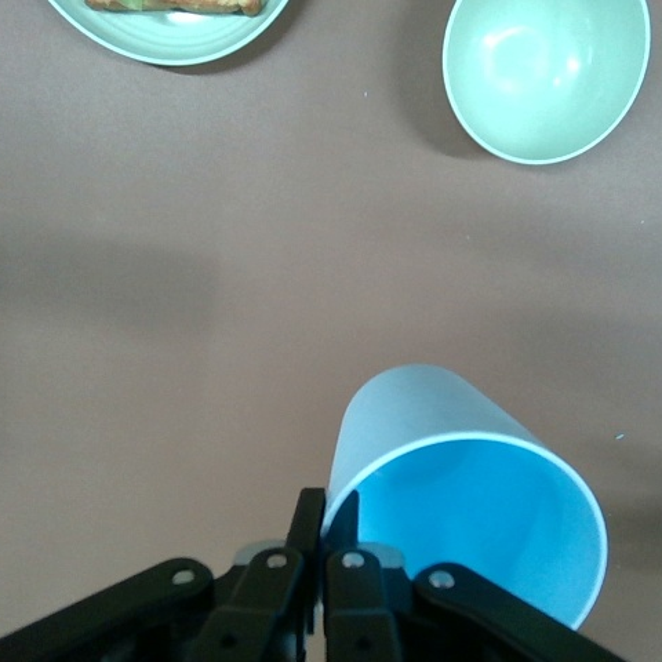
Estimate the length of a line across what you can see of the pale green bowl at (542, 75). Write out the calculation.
Real size ≈ 13.0 cm
Edges: (444, 82), (642, 82)
Size in the image = 642 - 444 = 198 px
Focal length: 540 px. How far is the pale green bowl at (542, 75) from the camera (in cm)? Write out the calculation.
Depth = focal length * real size / size in the image = 540 * 13.0 / 198 = 35.5 cm
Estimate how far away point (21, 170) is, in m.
0.41
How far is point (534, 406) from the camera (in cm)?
48.9
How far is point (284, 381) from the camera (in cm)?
47.2
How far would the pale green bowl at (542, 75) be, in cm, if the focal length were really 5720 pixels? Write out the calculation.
Depth = focal length * real size / size in the image = 5720 * 13.0 / 198 = 375.6 cm
